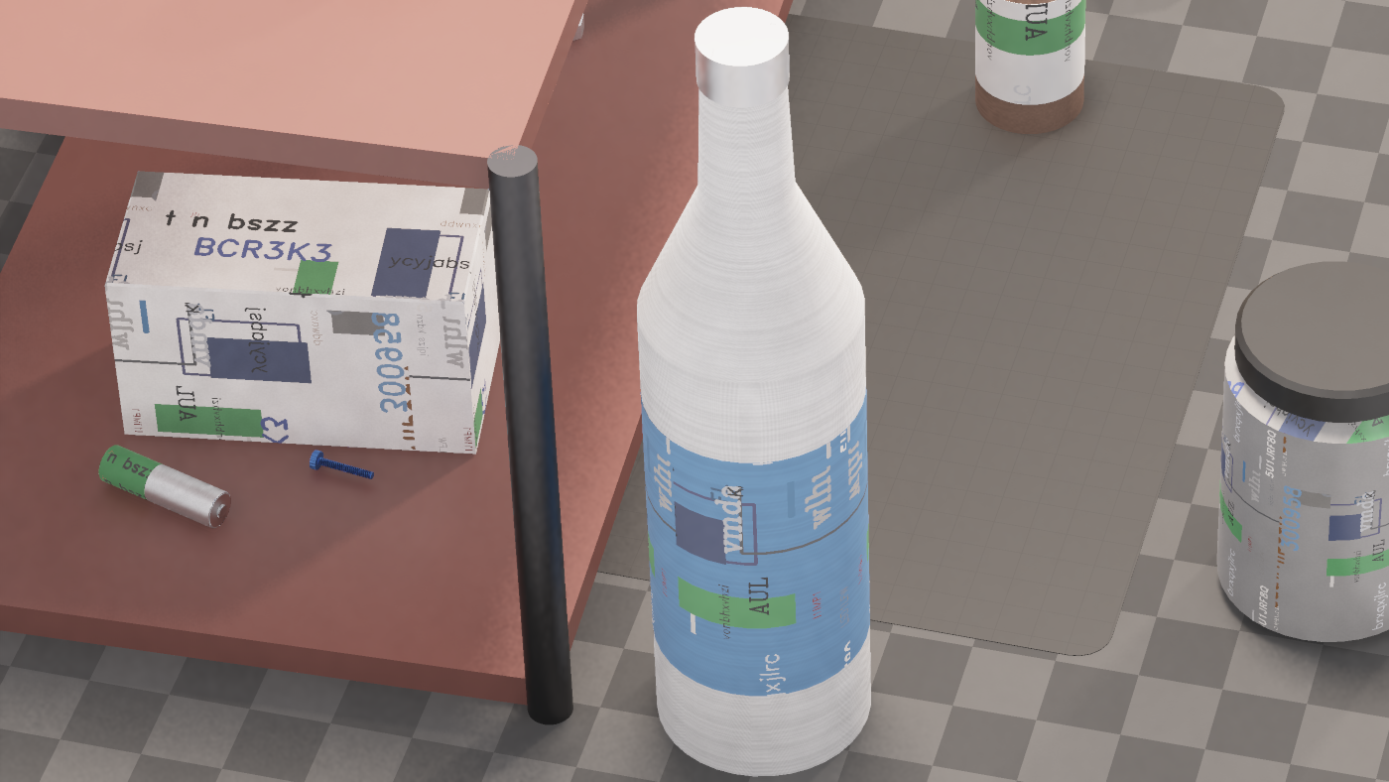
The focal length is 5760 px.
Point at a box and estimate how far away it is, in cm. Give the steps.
Position in the image: (305, 312)
Opposite edges: (295, 442), (309, 180)
Apparent size = sqrt((309 - 295)^2 + (442 - 180)^2) = 262 px
Physical size ≈ 9.7 cm
Distance from the camera = focal length * physical size / apparent size = 5760 * 9.7 / 262 = 213.3 cm
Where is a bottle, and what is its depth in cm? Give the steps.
Position in the image: (755, 438)
Opposite edges: (641, 393), (865, 389)
Apparent size = sqrt((865 - 641)^2 + (393 - 389)^2) = 224 px
Physical size ≈ 7.5 cm
Distance from the camera = focal length * physical size / apparent size = 5760 * 7.5 / 224 = 192.9 cm
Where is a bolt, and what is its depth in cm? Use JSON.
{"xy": [319, 461], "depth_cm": 211.5}
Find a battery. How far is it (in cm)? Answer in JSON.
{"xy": [165, 486], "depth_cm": 209.6}
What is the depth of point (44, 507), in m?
2.11
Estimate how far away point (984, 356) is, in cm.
217.2
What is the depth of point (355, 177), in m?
2.24
